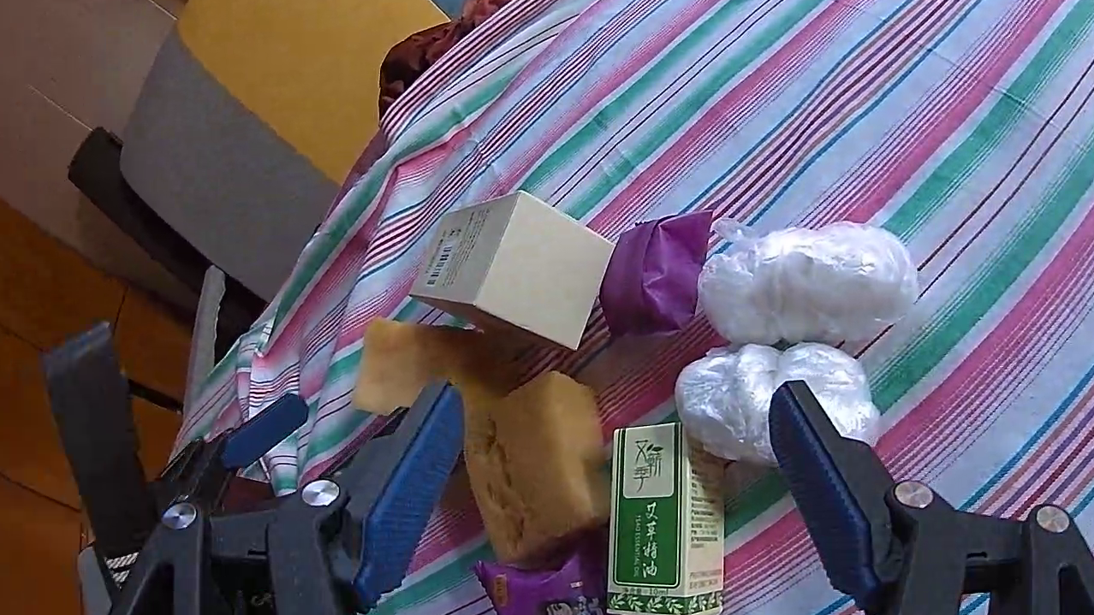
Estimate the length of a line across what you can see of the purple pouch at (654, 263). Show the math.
True size: about 4.8 cm
Opposite edges: (640, 336), (664, 217)
Size in pixels = sqrt((664 - 640)^2 + (336 - 217)^2) = 121 px
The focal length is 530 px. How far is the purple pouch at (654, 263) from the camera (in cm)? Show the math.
Depth = focal length * true size / size in pixels = 530 * 4.8 / 121 = 21.0 cm
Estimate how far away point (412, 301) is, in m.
0.343
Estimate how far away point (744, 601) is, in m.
0.152
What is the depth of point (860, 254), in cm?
15.6
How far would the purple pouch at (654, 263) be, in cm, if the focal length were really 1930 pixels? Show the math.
Depth = focal length * true size / size in pixels = 1930 * 4.8 / 121 = 76.6 cm
